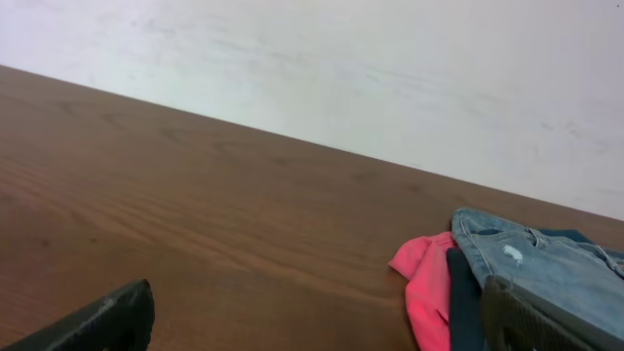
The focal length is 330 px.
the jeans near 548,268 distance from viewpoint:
34 cm
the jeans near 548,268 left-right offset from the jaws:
right by 24 cm
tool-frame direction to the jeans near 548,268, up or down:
down
